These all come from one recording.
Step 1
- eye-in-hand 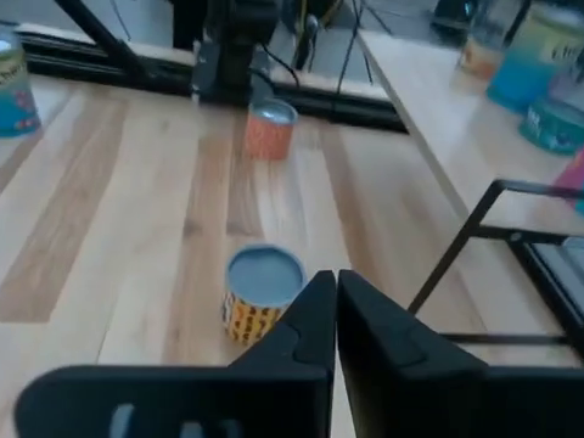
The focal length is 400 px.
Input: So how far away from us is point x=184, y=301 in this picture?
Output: Roughly 345 millimetres from the viewpoint.
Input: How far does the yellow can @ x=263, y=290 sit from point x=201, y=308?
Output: It's about 70 millimetres.
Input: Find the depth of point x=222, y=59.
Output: Close to 590 millimetres.
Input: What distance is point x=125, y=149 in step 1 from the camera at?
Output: Somewhere near 486 millimetres.
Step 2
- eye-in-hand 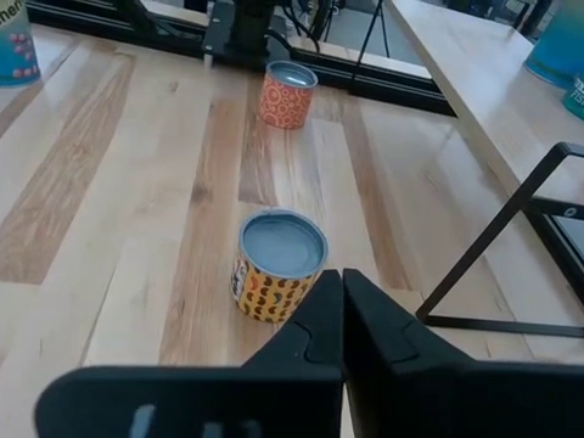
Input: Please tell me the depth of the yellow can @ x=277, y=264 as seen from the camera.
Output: Approximately 275 millimetres.
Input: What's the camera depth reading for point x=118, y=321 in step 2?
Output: 272 millimetres.
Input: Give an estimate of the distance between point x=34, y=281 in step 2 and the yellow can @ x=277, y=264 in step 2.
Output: It's about 170 millimetres.
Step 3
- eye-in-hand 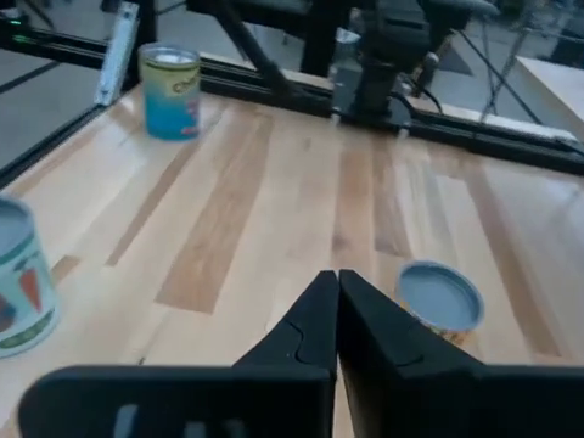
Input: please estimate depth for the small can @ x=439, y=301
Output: It's 286 millimetres away.
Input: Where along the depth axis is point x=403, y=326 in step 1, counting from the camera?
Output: It's roughly 71 millimetres from the lens.
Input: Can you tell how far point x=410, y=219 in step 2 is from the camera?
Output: I'd say 426 millimetres.
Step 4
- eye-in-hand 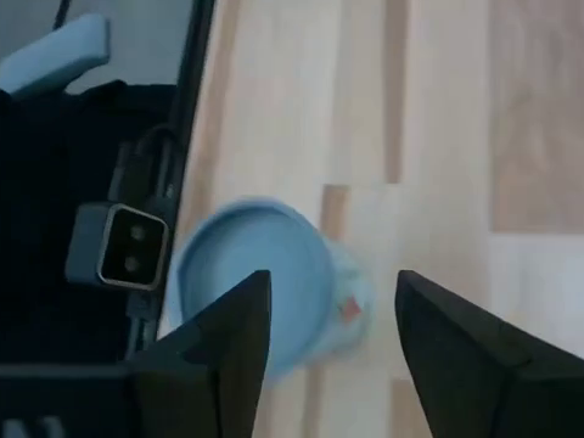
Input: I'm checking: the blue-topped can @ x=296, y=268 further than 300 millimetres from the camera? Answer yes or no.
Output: no
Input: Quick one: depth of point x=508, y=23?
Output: About 214 millimetres.
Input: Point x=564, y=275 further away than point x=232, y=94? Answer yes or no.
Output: no
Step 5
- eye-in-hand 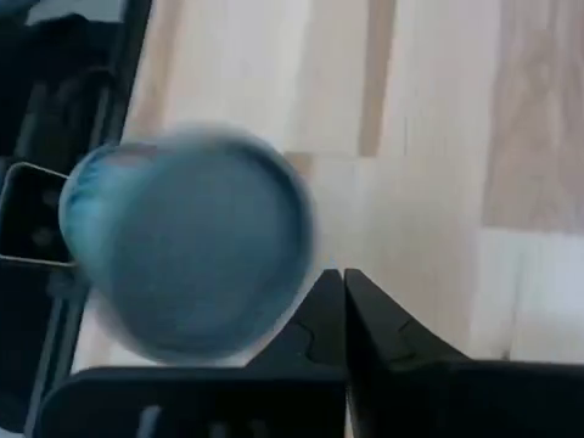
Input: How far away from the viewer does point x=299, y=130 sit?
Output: That's 183 millimetres.
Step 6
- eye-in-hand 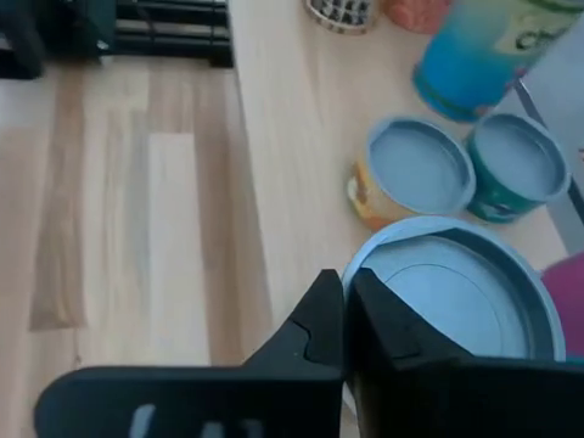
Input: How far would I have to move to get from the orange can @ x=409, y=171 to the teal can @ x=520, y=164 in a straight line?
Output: About 75 millimetres apart.
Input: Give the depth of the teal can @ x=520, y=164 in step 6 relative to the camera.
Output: Estimated at 234 millimetres.
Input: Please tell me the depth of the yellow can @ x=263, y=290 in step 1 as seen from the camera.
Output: The yellow can @ x=263, y=290 in step 1 sits about 308 millimetres away.
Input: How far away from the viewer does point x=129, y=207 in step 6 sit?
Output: 354 millimetres from the camera.
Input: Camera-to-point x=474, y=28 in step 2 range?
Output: Close to 485 millimetres.
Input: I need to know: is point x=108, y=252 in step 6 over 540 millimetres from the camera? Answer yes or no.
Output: no
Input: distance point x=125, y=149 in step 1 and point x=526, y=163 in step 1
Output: The distance is about 437 millimetres.
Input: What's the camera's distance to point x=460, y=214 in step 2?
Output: About 453 millimetres.
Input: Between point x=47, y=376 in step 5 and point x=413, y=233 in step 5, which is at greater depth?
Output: Point x=47, y=376 in step 5 sits farther back.
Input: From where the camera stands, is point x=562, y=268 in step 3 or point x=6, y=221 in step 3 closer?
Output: Point x=6, y=221 in step 3 is nearer.
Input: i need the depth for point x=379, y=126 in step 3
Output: About 608 millimetres from the camera.
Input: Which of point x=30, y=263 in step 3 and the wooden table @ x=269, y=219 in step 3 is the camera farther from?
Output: It's the wooden table @ x=269, y=219 in step 3.
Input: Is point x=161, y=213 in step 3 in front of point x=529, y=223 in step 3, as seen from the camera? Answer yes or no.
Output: yes
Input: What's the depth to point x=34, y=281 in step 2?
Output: Maybe 278 millimetres.
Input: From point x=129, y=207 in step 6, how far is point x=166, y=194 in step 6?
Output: Looks like 35 millimetres.
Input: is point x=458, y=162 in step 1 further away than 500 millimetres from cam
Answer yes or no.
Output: no
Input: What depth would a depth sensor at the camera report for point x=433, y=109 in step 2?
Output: Its depth is about 635 millimetres.
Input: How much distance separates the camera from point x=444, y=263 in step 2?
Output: Its depth is about 390 millimetres.
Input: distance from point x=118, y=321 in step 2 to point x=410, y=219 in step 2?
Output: roughly 300 millimetres
